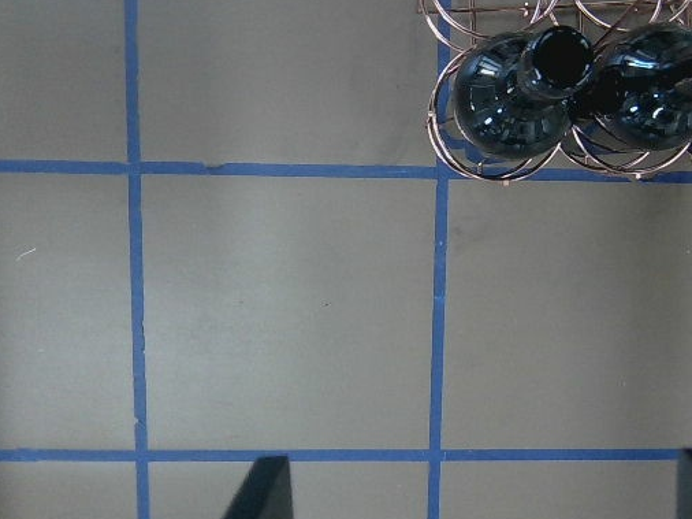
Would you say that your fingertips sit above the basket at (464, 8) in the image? no
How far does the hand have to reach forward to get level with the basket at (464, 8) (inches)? 14.1
